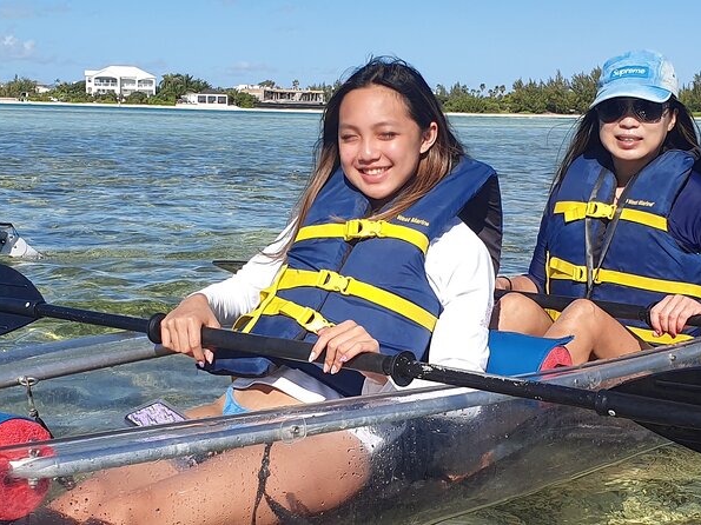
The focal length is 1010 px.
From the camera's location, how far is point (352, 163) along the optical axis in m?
2.85

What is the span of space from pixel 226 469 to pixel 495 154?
20121mm

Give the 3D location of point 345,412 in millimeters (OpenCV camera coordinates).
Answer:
(-11, 346, 2316)

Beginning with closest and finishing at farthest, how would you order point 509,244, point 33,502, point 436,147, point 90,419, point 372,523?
point 33,502 → point 372,523 → point 436,147 → point 90,419 → point 509,244

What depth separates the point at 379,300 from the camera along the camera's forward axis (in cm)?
268

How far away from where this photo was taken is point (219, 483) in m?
2.15

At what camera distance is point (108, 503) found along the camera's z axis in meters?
2.00

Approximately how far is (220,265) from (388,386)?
6.23 ft

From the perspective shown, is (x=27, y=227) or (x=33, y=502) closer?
(x=33, y=502)

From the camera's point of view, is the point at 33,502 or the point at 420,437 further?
the point at 420,437

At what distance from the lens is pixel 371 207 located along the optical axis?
2.93m

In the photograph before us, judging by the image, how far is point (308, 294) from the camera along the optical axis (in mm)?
2754

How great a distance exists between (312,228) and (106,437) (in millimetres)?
1064

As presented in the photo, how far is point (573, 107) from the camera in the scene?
50443 mm

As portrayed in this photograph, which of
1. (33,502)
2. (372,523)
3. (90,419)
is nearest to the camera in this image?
(33,502)

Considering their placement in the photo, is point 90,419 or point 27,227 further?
point 27,227

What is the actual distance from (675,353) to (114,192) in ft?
30.2

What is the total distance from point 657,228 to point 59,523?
8.07 ft

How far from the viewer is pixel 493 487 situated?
2.82 meters

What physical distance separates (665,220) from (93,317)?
6.65ft

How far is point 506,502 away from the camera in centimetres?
300

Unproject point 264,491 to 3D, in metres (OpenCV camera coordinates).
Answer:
(-0.19, 0.51, 2.23)

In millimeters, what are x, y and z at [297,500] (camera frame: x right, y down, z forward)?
(-121, 544, 2295)
